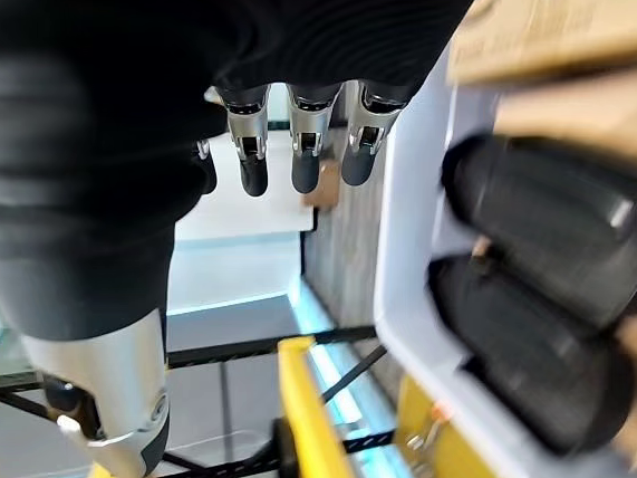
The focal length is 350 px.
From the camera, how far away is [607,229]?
300 millimetres

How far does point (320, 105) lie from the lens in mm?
133

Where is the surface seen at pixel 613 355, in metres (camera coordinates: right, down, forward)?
(0.237, 0.095, 0.302)

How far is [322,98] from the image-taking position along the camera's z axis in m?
0.13

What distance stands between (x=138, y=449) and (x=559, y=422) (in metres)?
0.39

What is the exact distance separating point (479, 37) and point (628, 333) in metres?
0.31

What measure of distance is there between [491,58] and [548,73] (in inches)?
2.31

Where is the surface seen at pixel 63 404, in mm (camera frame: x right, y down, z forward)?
(-47, 30, 61)

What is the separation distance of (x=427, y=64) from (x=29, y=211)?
0.09 meters

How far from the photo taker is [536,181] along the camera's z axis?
0.36 meters

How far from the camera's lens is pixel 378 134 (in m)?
0.14

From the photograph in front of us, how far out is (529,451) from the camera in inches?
13.84

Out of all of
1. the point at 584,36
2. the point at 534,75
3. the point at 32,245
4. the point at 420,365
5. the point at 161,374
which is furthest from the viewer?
the point at 420,365

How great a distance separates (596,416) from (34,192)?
399mm

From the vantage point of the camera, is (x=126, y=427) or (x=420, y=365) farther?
(x=420, y=365)

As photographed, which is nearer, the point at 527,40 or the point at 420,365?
the point at 527,40

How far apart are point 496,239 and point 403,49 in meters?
0.38

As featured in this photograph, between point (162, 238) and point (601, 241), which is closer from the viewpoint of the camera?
point (162, 238)

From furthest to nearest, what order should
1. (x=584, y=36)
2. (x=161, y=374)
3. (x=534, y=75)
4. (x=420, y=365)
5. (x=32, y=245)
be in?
(x=420, y=365) > (x=534, y=75) > (x=584, y=36) > (x=161, y=374) > (x=32, y=245)

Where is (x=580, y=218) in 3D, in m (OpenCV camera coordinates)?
(0.222, -0.017, 0.320)

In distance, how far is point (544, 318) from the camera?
0.36m

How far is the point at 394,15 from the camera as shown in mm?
69

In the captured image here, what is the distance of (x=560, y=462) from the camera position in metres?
0.34
